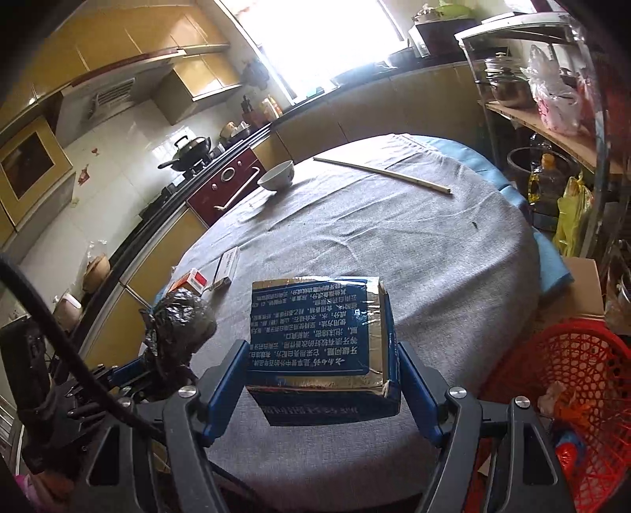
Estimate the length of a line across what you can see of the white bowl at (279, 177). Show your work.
Physical size: about 9.9 cm
Edge pixels: (264, 188), (294, 167)
Size in pixels = sqrt((294 - 264)^2 + (188 - 167)^2) = 37 px
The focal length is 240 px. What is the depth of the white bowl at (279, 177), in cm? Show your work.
Depth = focal length * physical size / size in pixels = 240 * 9.9 / 37 = 64.2 cm
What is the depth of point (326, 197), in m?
0.48
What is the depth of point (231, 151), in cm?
109.5
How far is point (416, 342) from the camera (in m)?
0.19
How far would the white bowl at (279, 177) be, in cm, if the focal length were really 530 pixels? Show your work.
Depth = focal length * physical size / size in pixels = 530 * 9.9 / 37 = 141.8 cm
